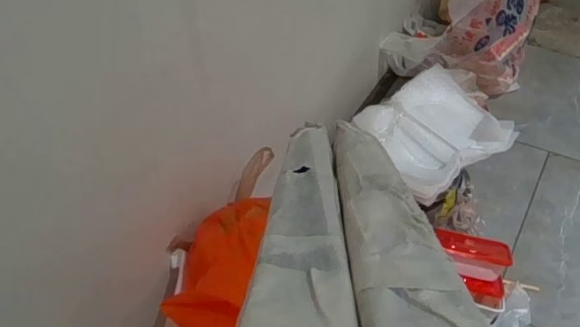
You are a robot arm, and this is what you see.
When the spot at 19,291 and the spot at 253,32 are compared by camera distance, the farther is the spot at 253,32.
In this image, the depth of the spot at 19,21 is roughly 42.1 centimeters.
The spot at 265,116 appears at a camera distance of 82.7 centimeters.
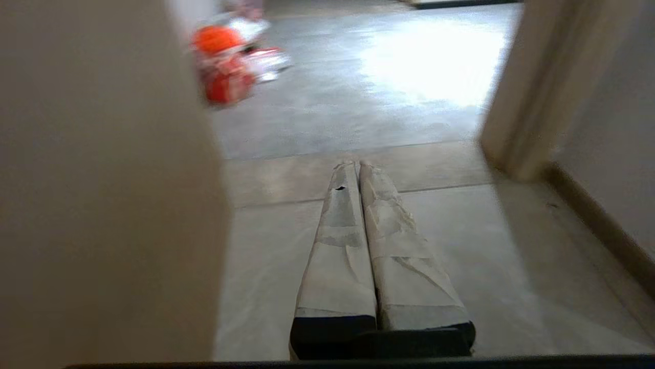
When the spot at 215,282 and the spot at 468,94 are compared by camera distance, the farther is the spot at 468,94.
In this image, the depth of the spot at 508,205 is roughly 107.0 centimeters.
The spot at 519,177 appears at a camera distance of 112.4 centimeters.
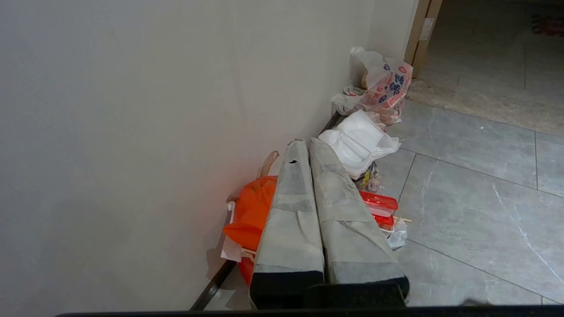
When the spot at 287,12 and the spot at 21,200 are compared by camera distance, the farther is the spot at 287,12.
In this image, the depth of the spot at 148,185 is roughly 48.1 centimeters.
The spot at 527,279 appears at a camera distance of 78.6 centimeters.
